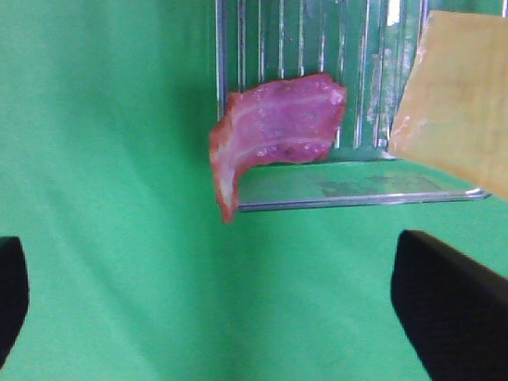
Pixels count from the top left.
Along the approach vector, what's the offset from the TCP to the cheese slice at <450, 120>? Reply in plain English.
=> Ignoring sideways offset, the cheese slice at <450, 120> is ahead of the fingertips along the approach axis by 12.2 centimeters.
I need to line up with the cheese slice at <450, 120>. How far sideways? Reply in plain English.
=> I need to move sideways to line up with the cheese slice at <450, 120>, and the move is 12.5 centimeters to the right.
